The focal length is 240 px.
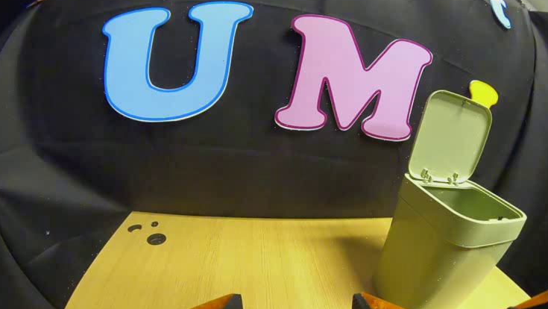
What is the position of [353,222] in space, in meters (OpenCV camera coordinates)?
(0.252, 0.241, 0.703)

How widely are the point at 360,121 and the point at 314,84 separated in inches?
6.03

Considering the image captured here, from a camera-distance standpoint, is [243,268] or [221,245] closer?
[243,268]

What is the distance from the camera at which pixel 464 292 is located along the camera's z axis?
26.0 cm

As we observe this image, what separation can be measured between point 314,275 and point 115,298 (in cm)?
45.1

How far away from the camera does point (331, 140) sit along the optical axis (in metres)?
0.570

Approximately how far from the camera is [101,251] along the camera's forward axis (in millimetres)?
465

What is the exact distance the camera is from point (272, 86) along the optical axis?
49.7 cm

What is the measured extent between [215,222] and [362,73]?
0.604m

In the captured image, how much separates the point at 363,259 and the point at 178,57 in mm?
681

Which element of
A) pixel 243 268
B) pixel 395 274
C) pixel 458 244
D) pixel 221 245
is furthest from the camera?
pixel 221 245

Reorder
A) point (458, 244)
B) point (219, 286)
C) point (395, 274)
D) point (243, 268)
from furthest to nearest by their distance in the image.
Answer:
point (243, 268) → point (219, 286) → point (395, 274) → point (458, 244)

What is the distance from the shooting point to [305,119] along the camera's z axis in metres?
0.533

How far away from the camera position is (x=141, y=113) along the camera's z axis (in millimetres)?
456

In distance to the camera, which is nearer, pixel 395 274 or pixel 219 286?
pixel 395 274

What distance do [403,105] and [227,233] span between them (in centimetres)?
60.7

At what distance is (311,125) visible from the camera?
0.540 m

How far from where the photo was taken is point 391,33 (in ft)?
1.520

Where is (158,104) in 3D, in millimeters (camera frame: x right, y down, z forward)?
(-244, -129, 457)

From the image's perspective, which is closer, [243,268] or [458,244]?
[458,244]

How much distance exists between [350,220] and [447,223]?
0.478 metres

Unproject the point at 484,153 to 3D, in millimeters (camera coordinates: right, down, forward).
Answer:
(730, -44, 602)

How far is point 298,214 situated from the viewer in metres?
0.663
